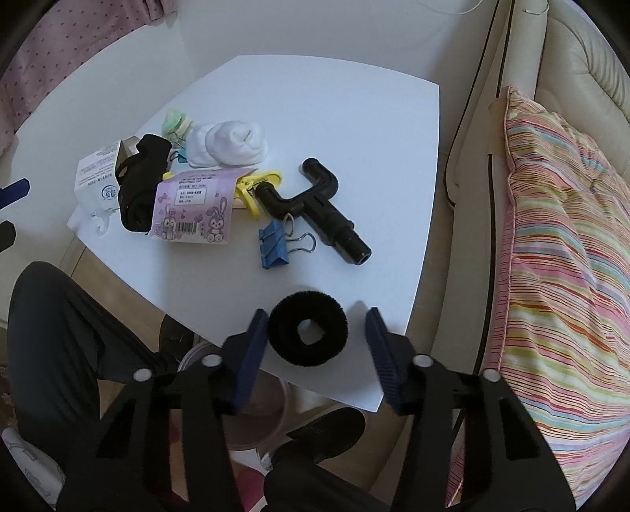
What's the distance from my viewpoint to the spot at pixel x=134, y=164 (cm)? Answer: 14.7 centimetres
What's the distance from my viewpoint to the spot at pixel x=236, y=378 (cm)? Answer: 7.0 centimetres
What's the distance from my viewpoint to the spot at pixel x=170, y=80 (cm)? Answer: 80.8 centimetres
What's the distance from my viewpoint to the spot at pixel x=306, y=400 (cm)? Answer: 51.3 centimetres
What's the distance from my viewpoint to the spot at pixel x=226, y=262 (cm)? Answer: 14.4 centimetres
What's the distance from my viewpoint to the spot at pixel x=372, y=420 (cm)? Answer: 47.5 centimetres
